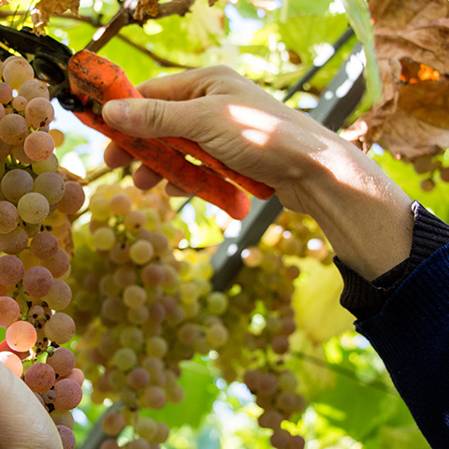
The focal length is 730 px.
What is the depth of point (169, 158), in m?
0.48
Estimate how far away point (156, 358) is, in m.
0.53
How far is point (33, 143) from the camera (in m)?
0.37
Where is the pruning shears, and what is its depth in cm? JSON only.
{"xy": [113, 83], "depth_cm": 43.6}
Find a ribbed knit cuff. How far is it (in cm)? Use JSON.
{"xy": [392, 279], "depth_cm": 45.7}
